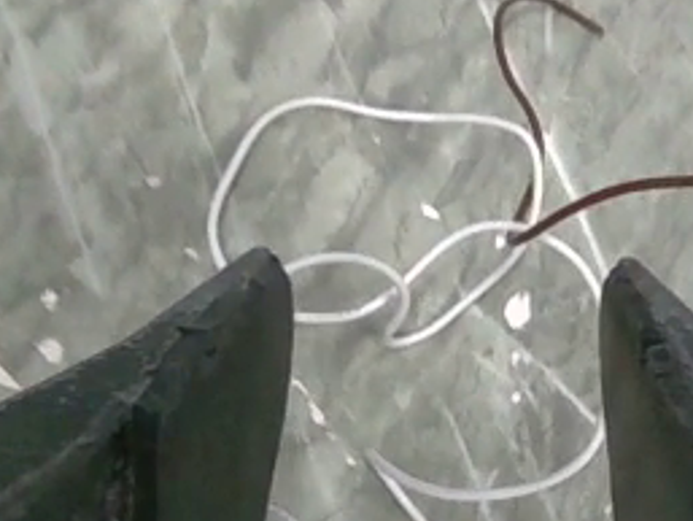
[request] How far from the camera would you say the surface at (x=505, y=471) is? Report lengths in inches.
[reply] 9.5in
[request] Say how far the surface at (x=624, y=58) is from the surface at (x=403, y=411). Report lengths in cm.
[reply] 10.8cm
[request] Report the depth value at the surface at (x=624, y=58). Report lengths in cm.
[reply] 28.0cm
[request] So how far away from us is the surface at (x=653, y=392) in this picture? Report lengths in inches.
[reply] 4.0in
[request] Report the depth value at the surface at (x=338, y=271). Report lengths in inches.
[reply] 9.3in
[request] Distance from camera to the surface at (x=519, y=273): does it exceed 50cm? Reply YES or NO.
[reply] NO
